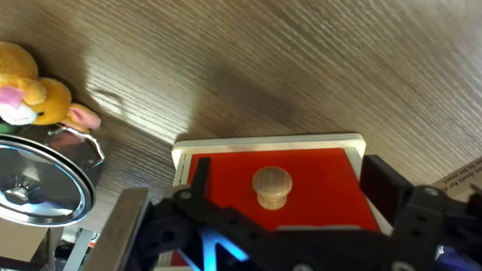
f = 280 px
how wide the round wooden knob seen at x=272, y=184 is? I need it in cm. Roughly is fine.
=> 2 cm
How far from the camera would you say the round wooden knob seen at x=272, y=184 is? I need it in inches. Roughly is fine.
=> 7 in
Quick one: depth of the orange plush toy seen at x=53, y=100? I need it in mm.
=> 175 mm
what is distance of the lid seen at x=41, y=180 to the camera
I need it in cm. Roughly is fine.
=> 21 cm
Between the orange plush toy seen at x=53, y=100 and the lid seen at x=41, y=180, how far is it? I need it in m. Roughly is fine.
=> 0.07 m
